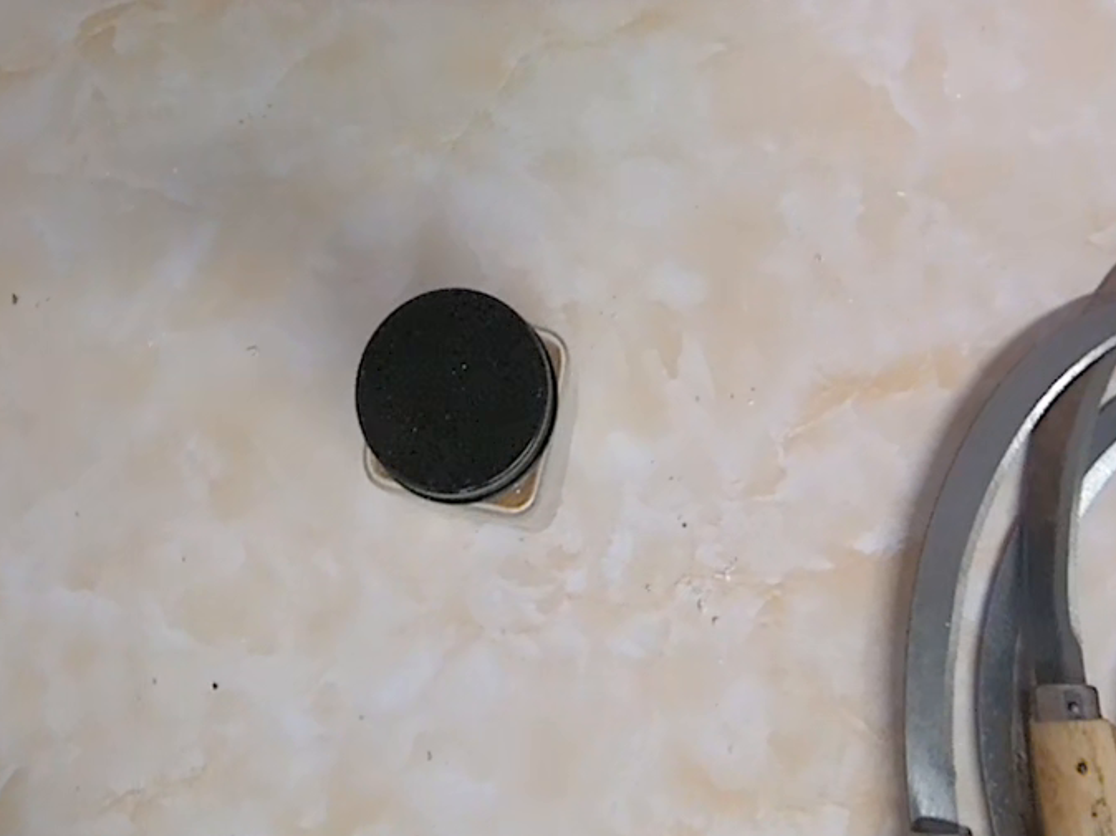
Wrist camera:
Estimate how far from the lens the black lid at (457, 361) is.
~23 cm
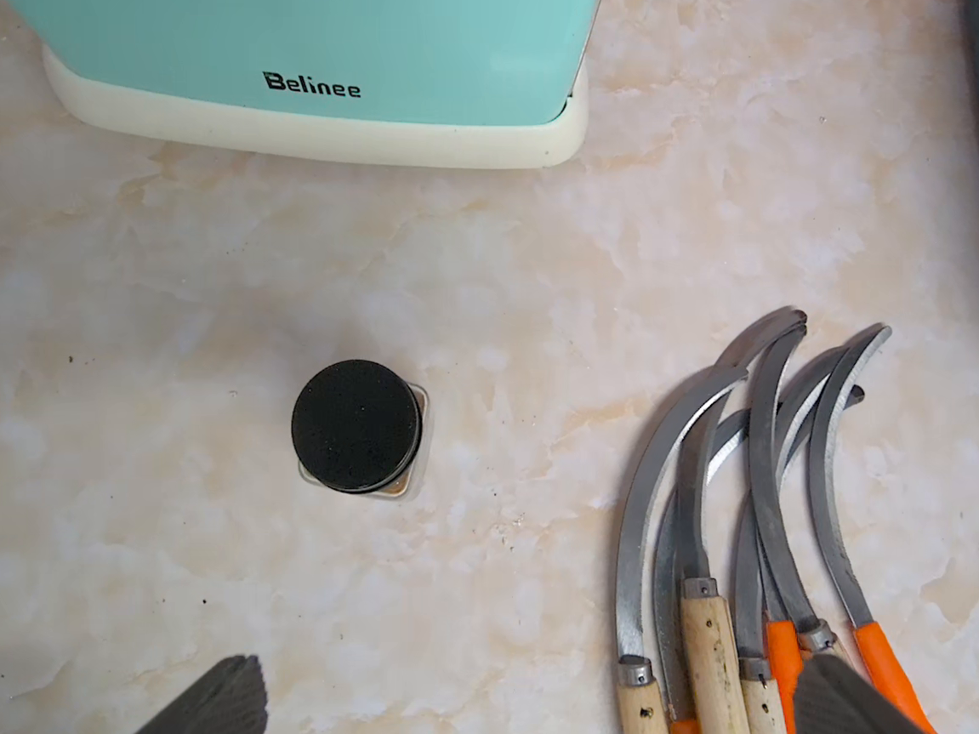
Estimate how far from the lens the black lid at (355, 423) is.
~19 cm
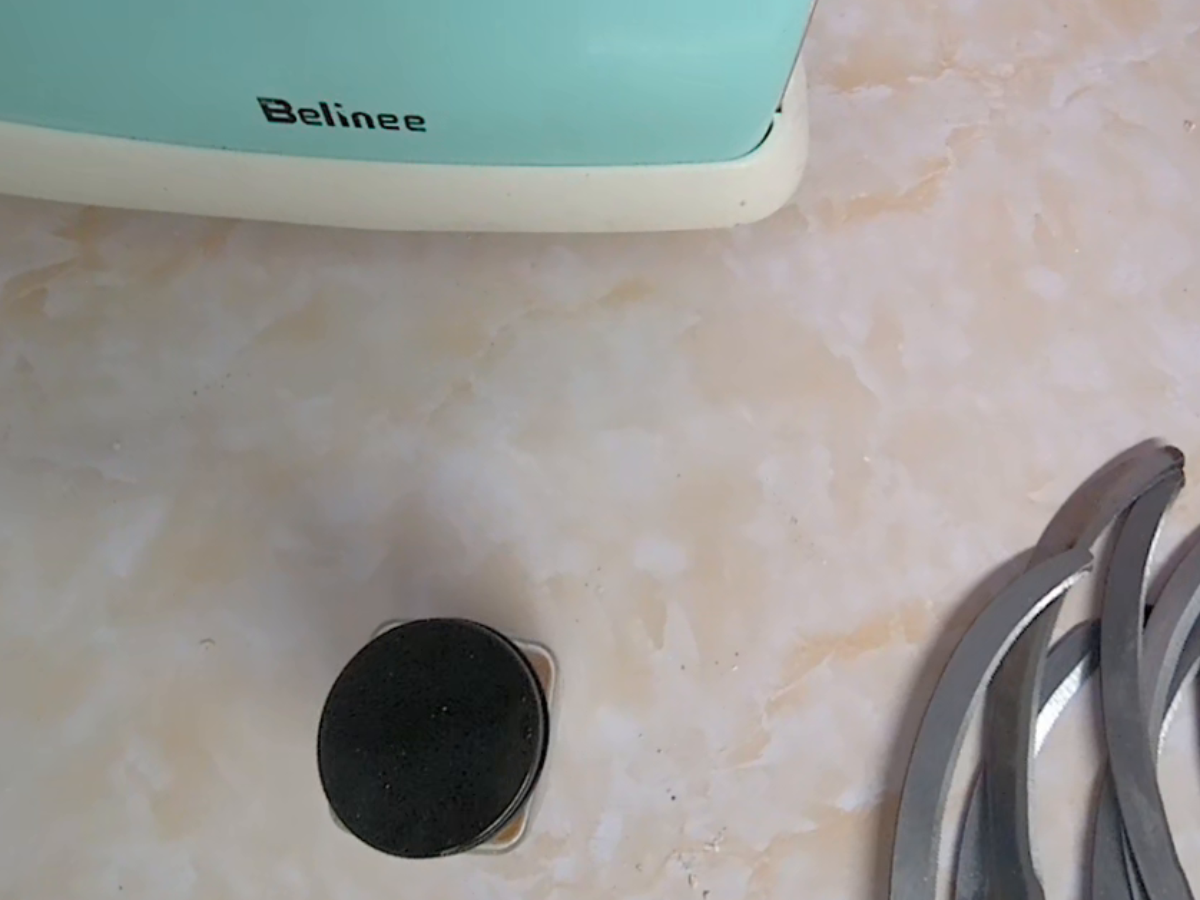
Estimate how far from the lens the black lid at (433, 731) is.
~18 cm
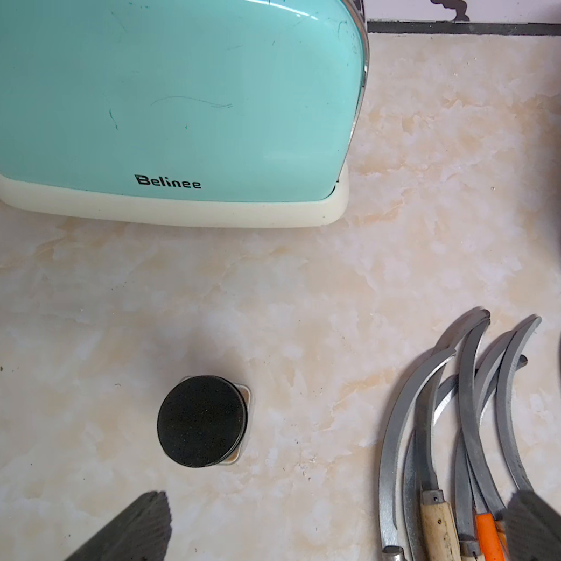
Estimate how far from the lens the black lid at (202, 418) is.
~18 cm
